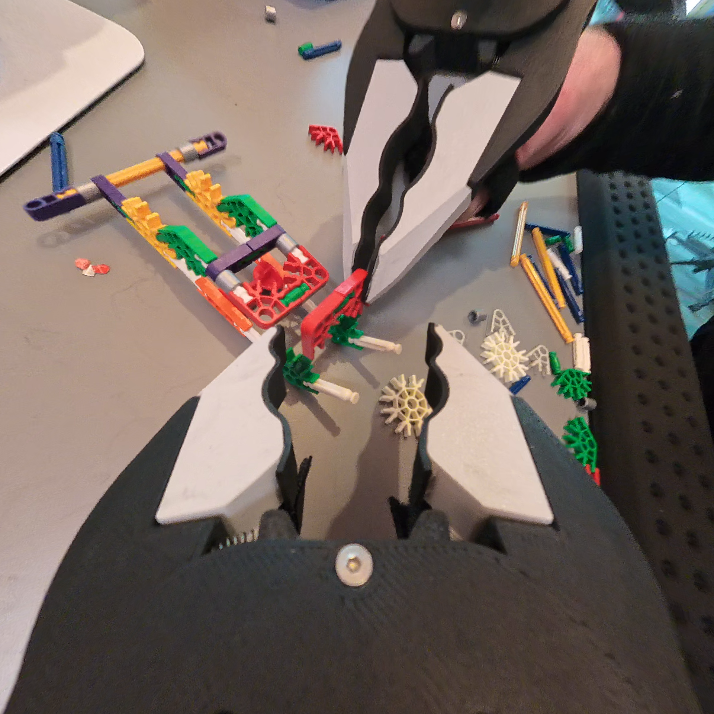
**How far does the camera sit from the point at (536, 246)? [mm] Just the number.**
284

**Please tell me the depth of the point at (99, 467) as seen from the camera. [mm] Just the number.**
131

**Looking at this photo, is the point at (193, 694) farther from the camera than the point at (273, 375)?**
no

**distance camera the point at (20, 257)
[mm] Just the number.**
152

